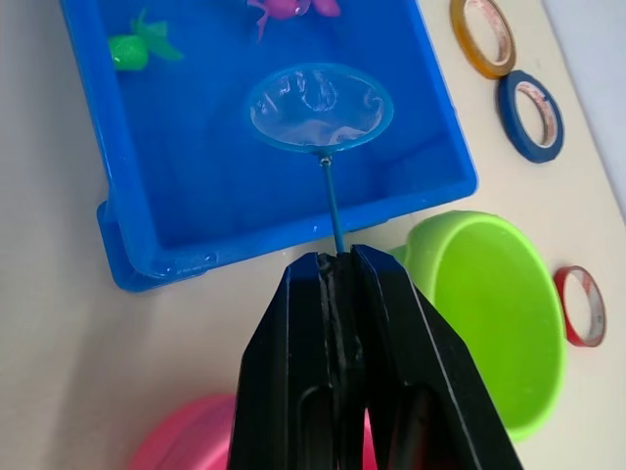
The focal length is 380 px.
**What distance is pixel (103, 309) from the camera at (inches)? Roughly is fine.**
Maybe 8 in.

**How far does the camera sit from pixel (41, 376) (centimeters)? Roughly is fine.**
The depth is 18 cm.

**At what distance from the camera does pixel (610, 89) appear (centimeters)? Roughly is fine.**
Pixel (610, 89) sits about 54 cm away.

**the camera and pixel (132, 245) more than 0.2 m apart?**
nope

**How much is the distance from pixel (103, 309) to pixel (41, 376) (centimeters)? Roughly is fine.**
They're about 4 cm apart.

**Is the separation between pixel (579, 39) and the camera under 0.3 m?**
nope

